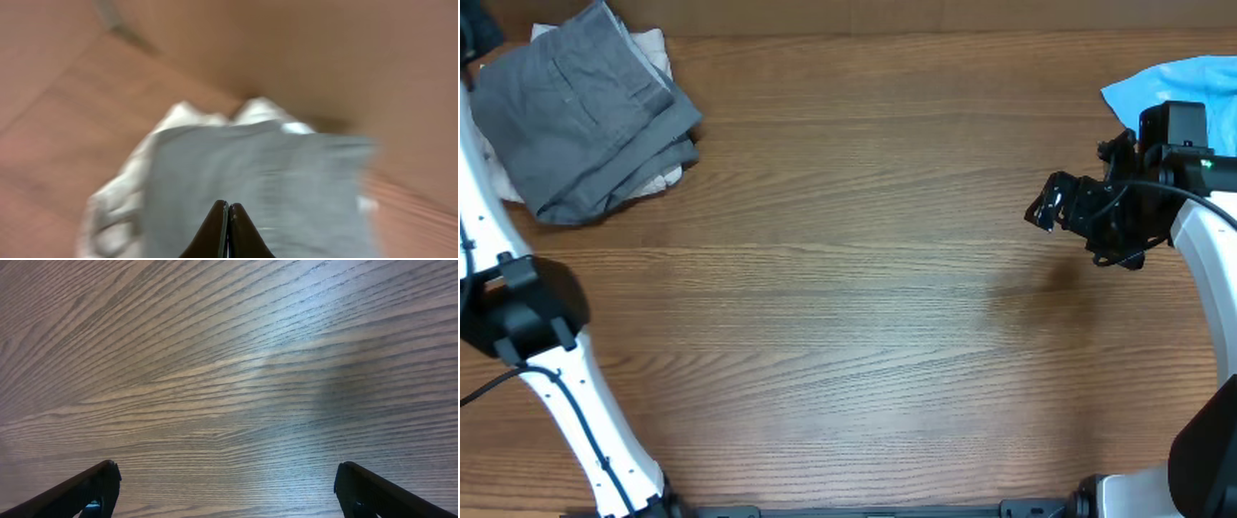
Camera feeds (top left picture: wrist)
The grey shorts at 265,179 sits 269 mm from the camera.
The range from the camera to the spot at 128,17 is 324 mm.
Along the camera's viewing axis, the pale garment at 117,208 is 291 mm out.
